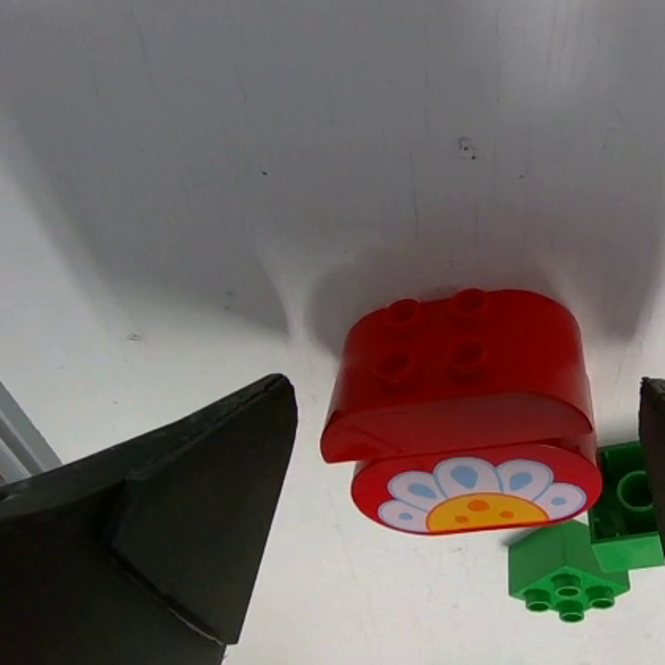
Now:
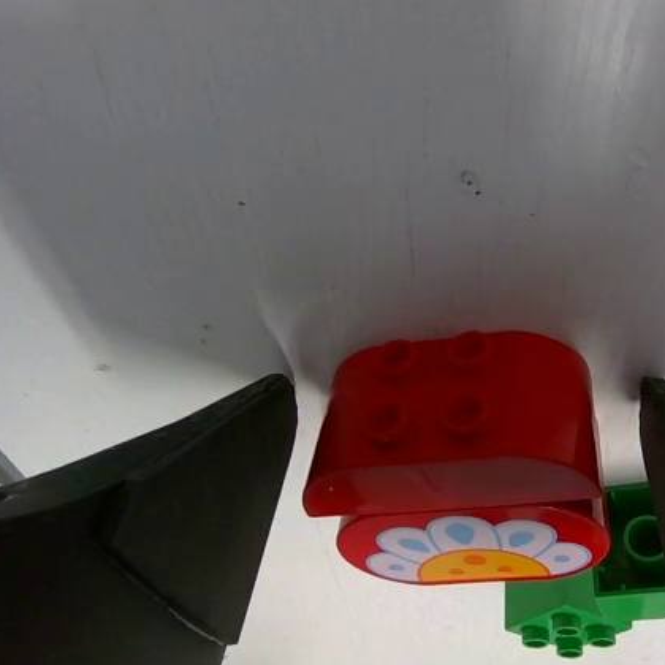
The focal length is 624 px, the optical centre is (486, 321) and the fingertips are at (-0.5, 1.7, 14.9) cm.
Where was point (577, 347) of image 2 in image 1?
[567, 304]
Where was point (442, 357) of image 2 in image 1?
[444, 311]
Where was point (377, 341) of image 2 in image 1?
[386, 301]
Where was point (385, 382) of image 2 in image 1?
[393, 335]
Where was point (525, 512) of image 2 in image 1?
[523, 451]
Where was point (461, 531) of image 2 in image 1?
[465, 473]
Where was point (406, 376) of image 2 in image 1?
[412, 329]
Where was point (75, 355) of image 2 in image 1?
[105, 326]
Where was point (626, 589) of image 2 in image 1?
[620, 536]
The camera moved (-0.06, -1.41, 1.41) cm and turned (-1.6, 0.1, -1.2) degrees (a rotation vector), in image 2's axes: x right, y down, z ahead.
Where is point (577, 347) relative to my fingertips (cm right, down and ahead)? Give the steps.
In image 1: (567, 304)
Lens distortion: small
Without the rotation = (567, 304) rotated by (1.6, -0.1, 1.2) degrees = (567, 288)
Parallax in y = 288 − 347 = -59 px
Pixels from centre = 288 − 321 = -33 px
Depth = (focal length × move down − pixels from centre × move ahead) ÷ parallax = (624 × (-1.41) − (-33) × 1.41) ÷ (-59) = (-879.84 − (-46.53)) ÷ (-59) = -833.31 ÷ (-59) = 14.1 cm
Right of the camera = (x − centre x) × depth ÷ focal length = (577 − 486) × 14.1 ÷ 624 = 2.1 cm
Down from the camera = (y − centre y) × depth ÷ focal length = (347 − 321) × 14.1 ÷ 624 = 0.6 cm
Offset = (right, down, depth) − fingertips = (2.1, 0.6, 14.1) − (-0.5, 1.7, 14.9) = (2.6, -1.1, -0.8) cm
Between the fingers? maybe
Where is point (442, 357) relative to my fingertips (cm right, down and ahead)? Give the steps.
In image 1: (444, 311)
Lens distortion: small
Without the rotation = (444, 311) rotated by (1.6, -0.1, 1.2) degrees = (443, 293)
Parallax in y = 293 − 357 = -64 px
Pixels from centre = 293 − 321 = -28 px
Depth = (focal length × move down − pixels from centre × move ahead) ÷ parallax = (624 × (-1.41) − (-28) × 1.41) ÷ (-64) = (-879.84 − (-39.48)) ÷ (-64) = -840.36 ÷ (-64) = 13.1 cm
Right of the camera = (x − centre x) × depth ÷ focal length = (442 − 486) × 13.1 ÷ 624 = -0.9 cm
Down from the camera = (y − centre y) × depth ÷ focal length = (357 − 321) × 13.1 ÷ 624 = 0.8 cm
Offset = (right, down, depth) − fingertips = (-0.9, 0.8, 13.1) − (-0.5, 1.7, 14.9) = (-0.4, -0.9, -1.8) cm
Between the fingers? no
